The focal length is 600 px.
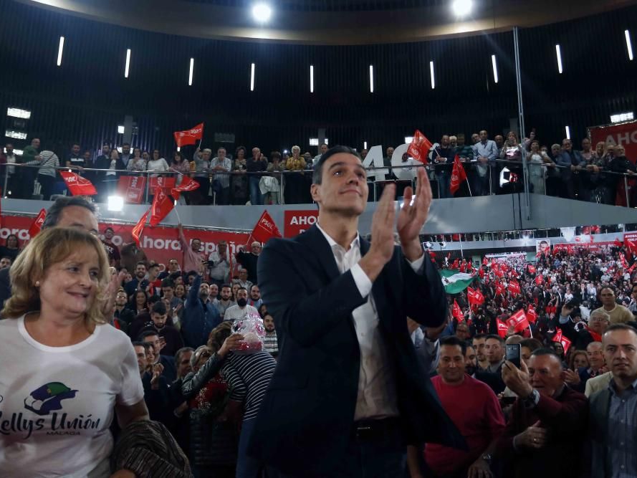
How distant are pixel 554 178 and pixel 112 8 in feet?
41.0

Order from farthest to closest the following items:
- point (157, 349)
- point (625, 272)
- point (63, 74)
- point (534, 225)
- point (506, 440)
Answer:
point (63, 74) → point (534, 225) → point (625, 272) → point (157, 349) → point (506, 440)

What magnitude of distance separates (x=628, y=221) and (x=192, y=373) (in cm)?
868

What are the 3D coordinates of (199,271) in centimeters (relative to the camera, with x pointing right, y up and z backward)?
(-185, -50, -942)

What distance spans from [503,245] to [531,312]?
139cm

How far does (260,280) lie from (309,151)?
1620 centimetres

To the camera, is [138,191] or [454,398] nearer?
[454,398]

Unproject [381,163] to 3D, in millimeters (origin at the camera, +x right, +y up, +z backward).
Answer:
(1216, 1463, -11589)

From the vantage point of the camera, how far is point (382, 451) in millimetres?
1522

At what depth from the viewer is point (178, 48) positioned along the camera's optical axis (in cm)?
1720

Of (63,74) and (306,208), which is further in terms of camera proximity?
(63,74)

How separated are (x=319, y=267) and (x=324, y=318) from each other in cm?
29

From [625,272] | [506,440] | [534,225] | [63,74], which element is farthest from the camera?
[63,74]

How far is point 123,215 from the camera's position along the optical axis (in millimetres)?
11327

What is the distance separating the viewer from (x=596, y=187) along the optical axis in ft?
34.4

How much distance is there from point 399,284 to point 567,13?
55.5 ft

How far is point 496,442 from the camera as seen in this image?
3.61m

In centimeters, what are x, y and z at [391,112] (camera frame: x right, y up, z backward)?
(221, 383, -1817)

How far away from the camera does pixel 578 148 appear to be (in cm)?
1667

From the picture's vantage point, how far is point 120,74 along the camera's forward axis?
17106 mm

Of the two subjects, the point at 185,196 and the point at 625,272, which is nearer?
the point at 625,272

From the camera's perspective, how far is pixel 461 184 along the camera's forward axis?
1117 cm

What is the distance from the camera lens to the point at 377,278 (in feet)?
5.54
